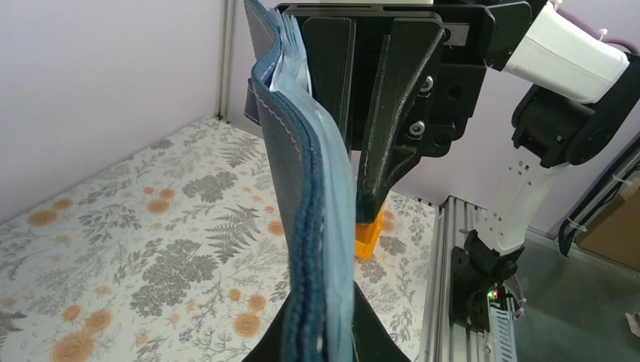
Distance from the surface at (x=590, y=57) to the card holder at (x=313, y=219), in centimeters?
36.8 centimeters
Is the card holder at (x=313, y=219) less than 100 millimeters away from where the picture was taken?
yes
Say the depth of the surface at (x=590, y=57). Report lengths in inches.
12.1 inches
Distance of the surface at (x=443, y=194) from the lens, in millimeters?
921 millimeters
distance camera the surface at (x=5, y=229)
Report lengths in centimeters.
52.5 centimeters
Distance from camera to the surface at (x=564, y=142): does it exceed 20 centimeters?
yes
